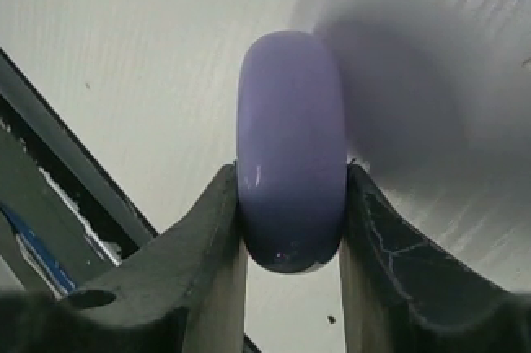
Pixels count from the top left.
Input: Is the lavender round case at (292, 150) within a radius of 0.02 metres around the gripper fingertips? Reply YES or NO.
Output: NO
